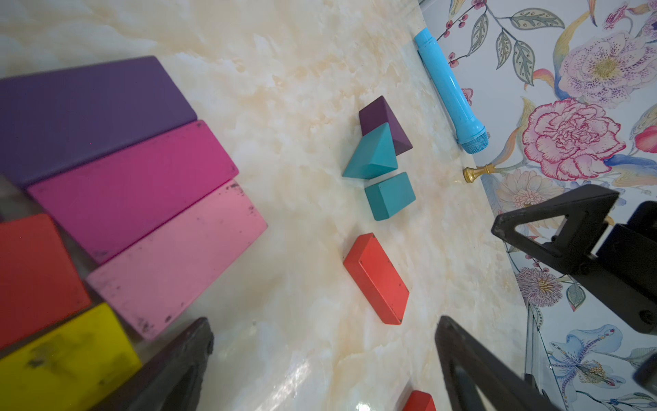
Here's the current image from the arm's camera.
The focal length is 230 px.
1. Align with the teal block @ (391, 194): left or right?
right
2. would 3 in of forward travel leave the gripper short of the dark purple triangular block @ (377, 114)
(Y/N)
Y
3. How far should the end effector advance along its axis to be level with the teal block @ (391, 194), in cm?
12.4 cm
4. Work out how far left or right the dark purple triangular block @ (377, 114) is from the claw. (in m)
right by 0.048 m
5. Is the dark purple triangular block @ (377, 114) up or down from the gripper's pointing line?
up
